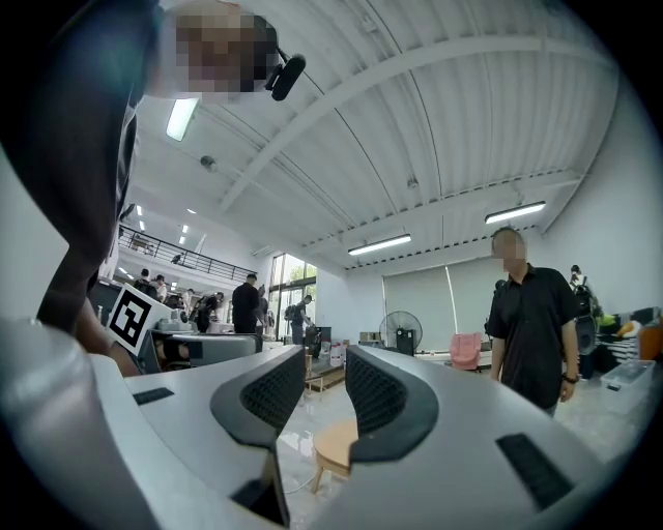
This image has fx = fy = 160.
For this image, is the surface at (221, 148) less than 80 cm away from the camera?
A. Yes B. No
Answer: B
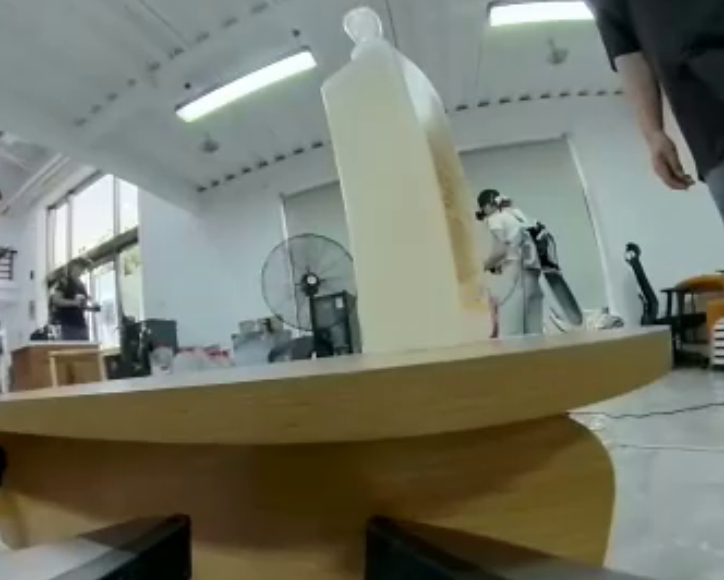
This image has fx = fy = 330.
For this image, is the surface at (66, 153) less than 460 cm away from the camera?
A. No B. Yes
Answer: B
